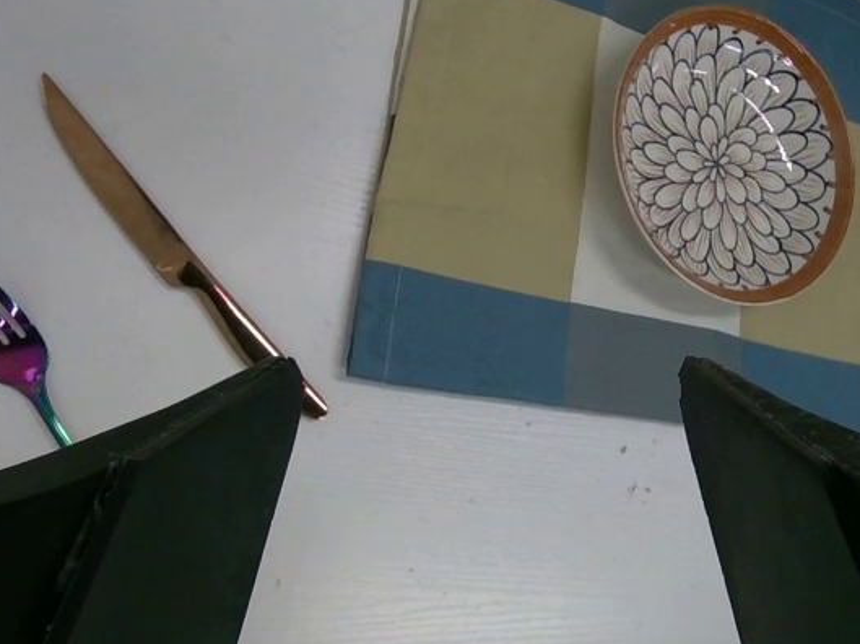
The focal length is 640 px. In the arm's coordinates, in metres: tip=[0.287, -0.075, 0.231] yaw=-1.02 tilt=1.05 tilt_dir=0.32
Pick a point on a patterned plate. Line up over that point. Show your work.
Patterned plate: at (730, 130)
Going straight down, the gripper lands at: (355, 375)
Offset right in the image ≈ 0.259 m
Offset up in the image ≈ 0.174 m
Image right, in the arm's axes = (cos(yaw), sin(yaw)) = (cos(-1.02), sin(-1.02)) = (0.523, -0.852)
Image up, in the arm's axes = (-sin(yaw), cos(yaw)) = (0.852, 0.523)
Move = offset right × image right + offset up × image up = 0.259 × (0.523, -0.852) + 0.174 × (0.852, 0.523) = (0.284, -0.130) m
New position = tip + move = (0.287, -0.075) + (0.284, -0.130) = (0.571, -0.205) m
Distance to move = √(0.284² + (-0.130)²) = 0.312 m
Lined up before the move (within 0.02 m)? 0.312 ≥ 0.02, so no
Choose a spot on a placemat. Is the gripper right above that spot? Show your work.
Placemat: at (514, 283)
Going straight down, the gripper lands at: (355, 375)
Offset right in the image ≈ 0.094 m
Offset up in the image ≈ 0.055 m
Image right, in the arm's axes = (cos(yaw), sin(yaw)) = (cos(-1.02), sin(-1.02)) = (0.523, -0.852)
Image up, in the arm's axes = (-sin(yaw), cos(yaw)) = (0.852, 0.523)
Move = offset right × image right + offset up × image up = 0.094 × (0.523, -0.852) + 0.055 × (0.852, 0.523) = (0.096, -0.051) m
New position = tip + move = (0.287, -0.075) + (0.096, -0.051) = (0.383, -0.126) m
Distance to move = √(0.096² + (-0.051)²) = 0.109 m
Lined up (within 0.02 m)? 0.109 ≥ 0.02, so no
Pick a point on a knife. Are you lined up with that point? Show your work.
Knife: at (103, 171)
Going straight down, the gripper lands at: (355, 375)
Offset right in the image ≈ -0.126 m
Offset up in the image ≈ 0.101 m
Image right, in the arm's axes = (cos(yaw), sin(yaw)) = (cos(-1.02), sin(-1.02)) = (0.523, -0.852)
Image up, in the arm's axes = (-sin(yaw), cos(yaw)) = (0.852, 0.523)
Move = offset right × image right + offset up × image up = -0.126 × (0.523, -0.852) + 0.101 × (0.852, 0.523) = (0.020, 0.160) m
New position = tip + move = (0.287, -0.075) + (0.020, 0.160) = (0.307, 0.085) m
Distance to move = √(0.020² + 0.160²) = 0.161 m
Lined up (within 0.02 m)? 0.161 ≥ 0.02, so no
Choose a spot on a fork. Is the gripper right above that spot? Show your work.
Fork: at (18, 356)
Going straight down, the gripper lands at: (355, 375)
Offset right in the image ≈ -0.155 m
Offset up in the image ≈ 0.009 m
Image right, in the arm's axes = (cos(yaw), sin(yaw)) = (cos(-1.02), sin(-1.02)) = (0.523, -0.852)
Image up, in the arm's axes = (-sin(yaw), cos(yaw)) = (0.852, 0.523)
Move = offset right × image right + offset up × image up = -0.155 × (0.523, -0.852) + 0.009 × (0.852, 0.523) = (-0.073, 0.137) m
New position = tip + move = (0.287, -0.075) + (-0.073, 0.137) = (0.214, 0.062) m
Distance to move = √((-0.073)² + 0.137²) = 0.155 m
Lined up (within 0.02 m)? 0.155 ≥ 0.02, so no
